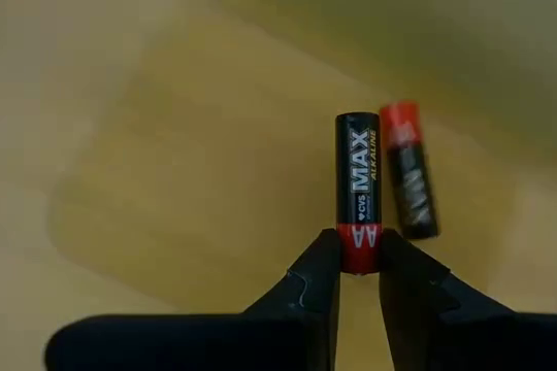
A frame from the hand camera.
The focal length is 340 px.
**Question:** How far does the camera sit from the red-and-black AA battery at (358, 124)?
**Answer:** 0.102 m

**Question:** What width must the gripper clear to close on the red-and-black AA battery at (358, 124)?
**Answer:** 0.013 m

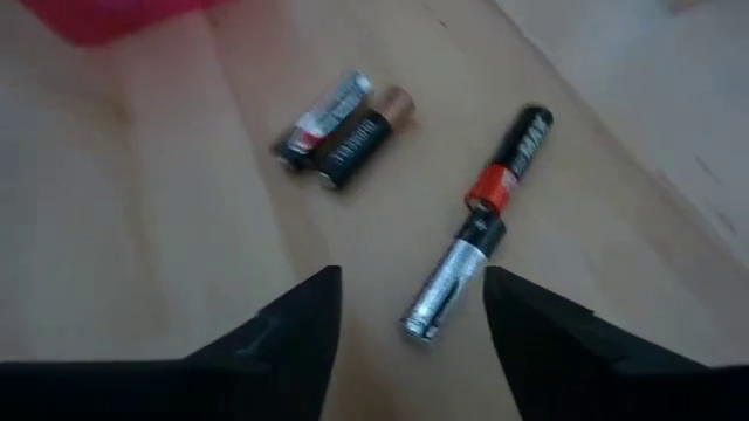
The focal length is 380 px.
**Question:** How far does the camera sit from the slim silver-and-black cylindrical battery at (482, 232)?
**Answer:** 0.128 m

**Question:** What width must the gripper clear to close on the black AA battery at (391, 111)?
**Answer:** 0.011 m

